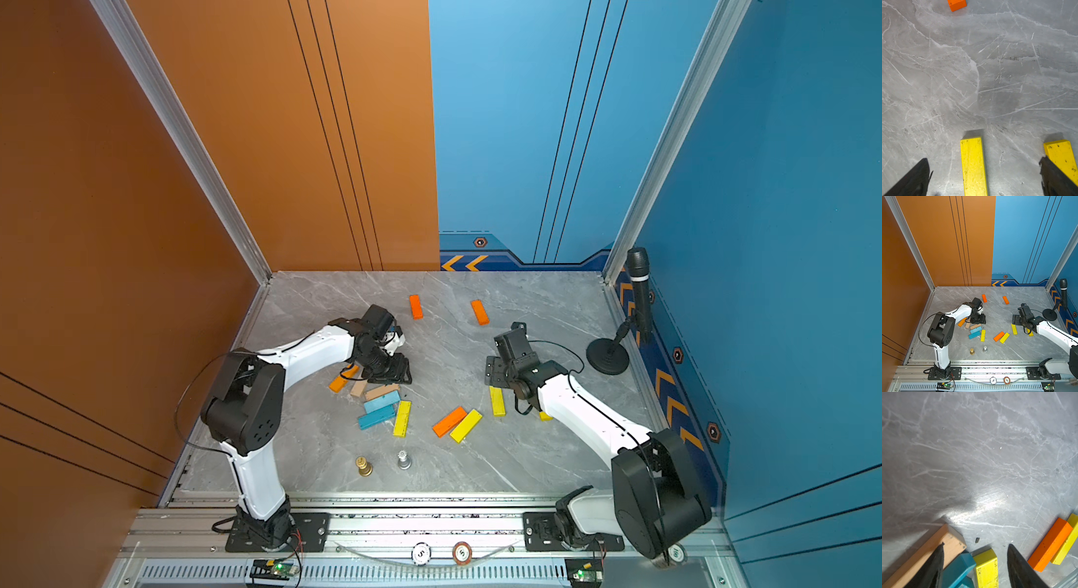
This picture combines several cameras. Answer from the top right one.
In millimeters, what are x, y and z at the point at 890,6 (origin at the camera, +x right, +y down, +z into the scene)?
(-169, -162, 244)

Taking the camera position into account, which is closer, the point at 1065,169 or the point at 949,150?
the point at 1065,169

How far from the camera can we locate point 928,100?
207mm

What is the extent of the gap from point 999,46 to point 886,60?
0.641 feet

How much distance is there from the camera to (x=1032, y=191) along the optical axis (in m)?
0.173

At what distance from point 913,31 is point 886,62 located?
0.069 metres

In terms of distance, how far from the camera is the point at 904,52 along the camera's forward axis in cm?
22.6

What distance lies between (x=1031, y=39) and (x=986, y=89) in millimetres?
105

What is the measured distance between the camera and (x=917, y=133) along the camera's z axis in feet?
0.667

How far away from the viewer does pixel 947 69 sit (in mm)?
210

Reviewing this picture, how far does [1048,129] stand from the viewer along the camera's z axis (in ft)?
0.588

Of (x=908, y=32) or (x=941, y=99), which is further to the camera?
(x=908, y=32)

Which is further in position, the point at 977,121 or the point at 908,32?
the point at 908,32

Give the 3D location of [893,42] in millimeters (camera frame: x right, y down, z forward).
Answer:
(-153, -93, 232)

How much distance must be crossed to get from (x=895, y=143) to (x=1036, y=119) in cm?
21.4

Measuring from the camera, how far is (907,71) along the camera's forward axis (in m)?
0.220

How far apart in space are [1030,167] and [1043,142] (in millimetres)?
36

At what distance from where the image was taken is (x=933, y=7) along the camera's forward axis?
0.232 meters

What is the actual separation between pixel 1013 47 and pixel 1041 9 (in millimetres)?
80

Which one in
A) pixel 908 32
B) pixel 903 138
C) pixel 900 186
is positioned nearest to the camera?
pixel 900 186

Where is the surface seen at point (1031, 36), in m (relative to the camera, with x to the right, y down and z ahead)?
(0.082, -0.093, 0.200)

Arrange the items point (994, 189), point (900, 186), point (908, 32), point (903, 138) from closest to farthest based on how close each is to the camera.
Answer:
1. point (900, 186)
2. point (994, 189)
3. point (903, 138)
4. point (908, 32)

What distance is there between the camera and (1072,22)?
0.640ft
